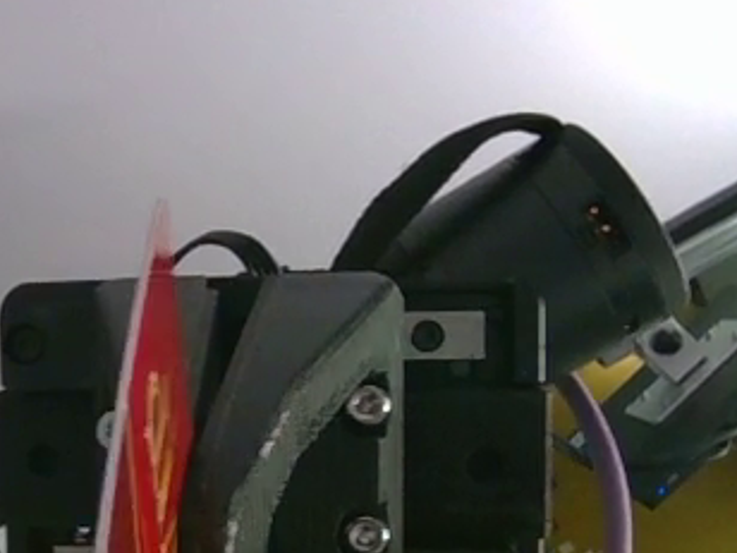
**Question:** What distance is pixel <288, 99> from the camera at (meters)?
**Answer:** The camera is 0.818 m from pixel <288, 99>.

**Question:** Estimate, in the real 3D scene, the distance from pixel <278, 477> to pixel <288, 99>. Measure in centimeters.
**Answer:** Looks like 70.9 cm.

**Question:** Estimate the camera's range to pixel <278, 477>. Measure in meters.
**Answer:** It's about 0.129 m away.

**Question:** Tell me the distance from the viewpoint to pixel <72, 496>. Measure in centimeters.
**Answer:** Approximately 19.3 cm.

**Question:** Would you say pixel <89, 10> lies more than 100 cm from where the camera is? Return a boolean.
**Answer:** False

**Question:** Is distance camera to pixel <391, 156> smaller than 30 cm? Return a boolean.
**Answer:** False

